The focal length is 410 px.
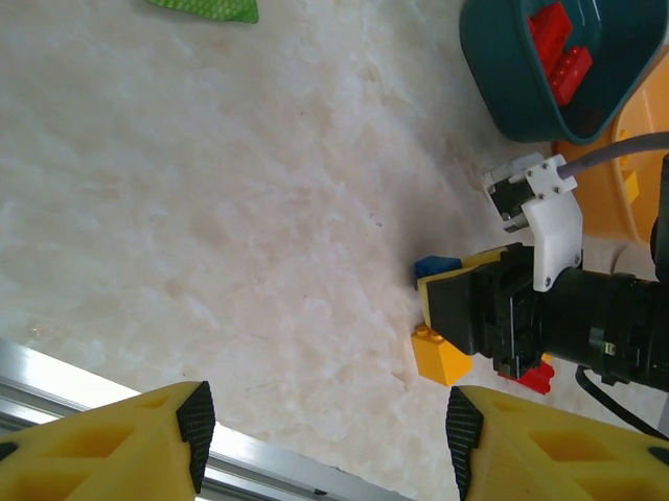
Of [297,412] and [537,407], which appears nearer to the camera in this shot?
[537,407]

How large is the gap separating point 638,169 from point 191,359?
590 millimetres

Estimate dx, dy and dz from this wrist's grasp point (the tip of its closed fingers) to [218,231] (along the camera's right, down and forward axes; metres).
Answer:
(-0.067, -0.048, 0.155)

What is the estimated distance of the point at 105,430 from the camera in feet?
0.23

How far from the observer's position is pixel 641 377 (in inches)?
8.30

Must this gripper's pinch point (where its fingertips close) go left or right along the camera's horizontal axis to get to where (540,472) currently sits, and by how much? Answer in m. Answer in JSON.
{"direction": "right", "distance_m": 0.029}

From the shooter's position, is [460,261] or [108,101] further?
[460,261]

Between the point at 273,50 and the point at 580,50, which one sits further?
the point at 580,50

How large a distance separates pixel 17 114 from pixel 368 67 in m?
0.22

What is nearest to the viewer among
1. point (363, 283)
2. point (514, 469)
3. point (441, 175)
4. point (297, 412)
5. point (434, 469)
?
point (514, 469)

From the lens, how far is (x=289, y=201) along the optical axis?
273 millimetres

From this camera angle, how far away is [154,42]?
0.22 meters

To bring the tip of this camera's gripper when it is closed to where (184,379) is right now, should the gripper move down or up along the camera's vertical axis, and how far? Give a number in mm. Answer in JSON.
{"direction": "down", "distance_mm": 41}

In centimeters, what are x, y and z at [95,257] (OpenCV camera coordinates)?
(-12.2, 0.2, 21.5)

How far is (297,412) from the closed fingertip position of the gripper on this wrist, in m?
0.21

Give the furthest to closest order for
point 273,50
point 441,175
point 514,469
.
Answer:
point 441,175 > point 273,50 > point 514,469

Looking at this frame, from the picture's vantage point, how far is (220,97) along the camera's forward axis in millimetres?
244

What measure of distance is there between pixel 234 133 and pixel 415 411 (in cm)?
26.7

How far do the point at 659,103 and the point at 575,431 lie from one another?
0.63 metres

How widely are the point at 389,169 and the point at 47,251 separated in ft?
0.75

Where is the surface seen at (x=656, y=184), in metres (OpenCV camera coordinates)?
(0.408, -0.087, 0.504)

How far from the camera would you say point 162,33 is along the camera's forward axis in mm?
224

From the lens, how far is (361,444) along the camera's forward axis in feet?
1.06

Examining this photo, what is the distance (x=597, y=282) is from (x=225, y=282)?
8.50 inches

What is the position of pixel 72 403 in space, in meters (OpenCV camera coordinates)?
(-0.135, 0.080, 0.216)

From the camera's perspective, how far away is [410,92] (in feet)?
1.06

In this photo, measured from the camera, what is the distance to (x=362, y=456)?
323mm
